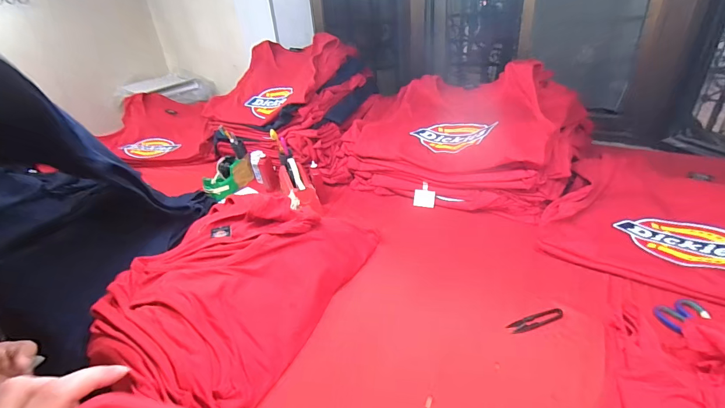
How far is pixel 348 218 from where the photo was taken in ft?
2.959

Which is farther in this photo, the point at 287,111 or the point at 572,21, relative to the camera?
the point at 572,21

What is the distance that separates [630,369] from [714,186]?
54.2 centimetres

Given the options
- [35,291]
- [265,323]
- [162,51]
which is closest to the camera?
[265,323]

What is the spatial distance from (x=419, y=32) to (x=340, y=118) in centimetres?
75.0

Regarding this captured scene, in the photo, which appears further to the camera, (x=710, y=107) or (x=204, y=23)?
(x=204, y=23)

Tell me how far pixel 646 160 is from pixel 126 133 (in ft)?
5.782

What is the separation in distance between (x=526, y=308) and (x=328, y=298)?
358 millimetres

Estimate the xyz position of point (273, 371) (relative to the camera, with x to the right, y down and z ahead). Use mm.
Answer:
(-143, 268, 575)

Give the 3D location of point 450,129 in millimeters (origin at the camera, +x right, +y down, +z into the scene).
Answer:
(245, -208, 996)

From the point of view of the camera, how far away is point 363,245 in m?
0.786

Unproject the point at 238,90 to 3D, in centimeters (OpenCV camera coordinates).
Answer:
(-45.4, -41.5, 131.0)

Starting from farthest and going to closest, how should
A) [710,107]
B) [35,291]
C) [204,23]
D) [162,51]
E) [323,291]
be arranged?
1. [162,51]
2. [204,23]
3. [710,107]
4. [35,291]
5. [323,291]

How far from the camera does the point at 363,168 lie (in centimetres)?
101.4

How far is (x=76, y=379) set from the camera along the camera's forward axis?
21.5cm

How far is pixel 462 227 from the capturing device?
33.07 inches

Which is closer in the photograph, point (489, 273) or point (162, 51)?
point (489, 273)

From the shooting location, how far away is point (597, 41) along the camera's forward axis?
1291 millimetres

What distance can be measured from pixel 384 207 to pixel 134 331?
602mm

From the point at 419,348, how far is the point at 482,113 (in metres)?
0.652

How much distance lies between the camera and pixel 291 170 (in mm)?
966

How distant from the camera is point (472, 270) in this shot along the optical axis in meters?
0.722

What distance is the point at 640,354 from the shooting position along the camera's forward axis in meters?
0.515
